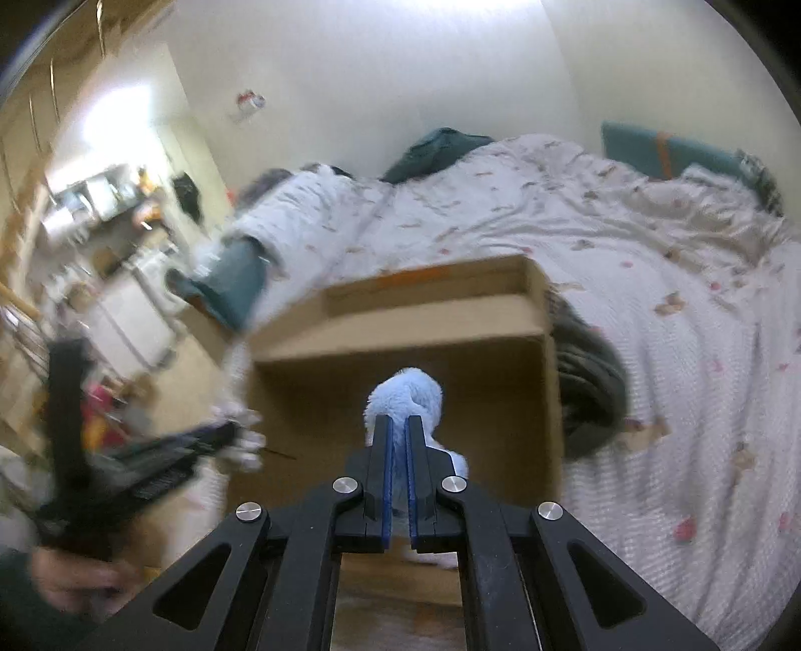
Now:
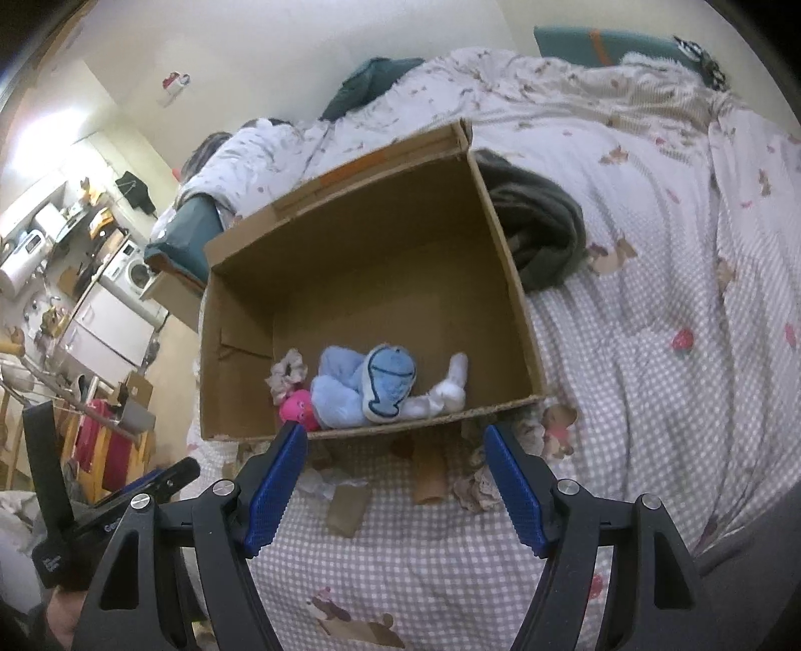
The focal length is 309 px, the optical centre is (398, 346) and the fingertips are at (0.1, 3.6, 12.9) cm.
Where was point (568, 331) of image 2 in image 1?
[587, 506]
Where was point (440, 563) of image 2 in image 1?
out of view
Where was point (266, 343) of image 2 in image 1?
[295, 442]
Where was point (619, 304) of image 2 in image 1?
[641, 483]
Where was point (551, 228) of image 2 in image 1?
[600, 403]
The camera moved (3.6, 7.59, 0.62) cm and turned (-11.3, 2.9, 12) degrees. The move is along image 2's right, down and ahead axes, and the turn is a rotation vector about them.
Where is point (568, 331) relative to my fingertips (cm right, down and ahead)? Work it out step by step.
Match in image 1: (587, 506)
Lens distortion: too large to triangulate
Estimated depth ≈ 23.7 cm
Right of the camera ≈ 14.7 cm
Down from the camera ≈ -1.3 cm
Offset = (right, down, depth) - fingertips = (14.7, -1.3, 23.7) - (0.1, 3.6, 12.9) = (14.6, -4.9, 10.8) cm
Between the fingers? no
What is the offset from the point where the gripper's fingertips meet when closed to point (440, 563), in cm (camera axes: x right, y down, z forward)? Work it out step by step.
Match in image 1: out of view, so can't triangulate
Estimated depth ≈ 16.4 cm
Right of the camera ≈ 2.7 cm
Down from the camera ≈ 14.1 cm
Offset = (right, down, depth) - fingertips = (2.7, 14.1, 16.4) - (0.1, 3.6, 12.9) = (2.6, 10.5, 3.5) cm
Between the fingers? no
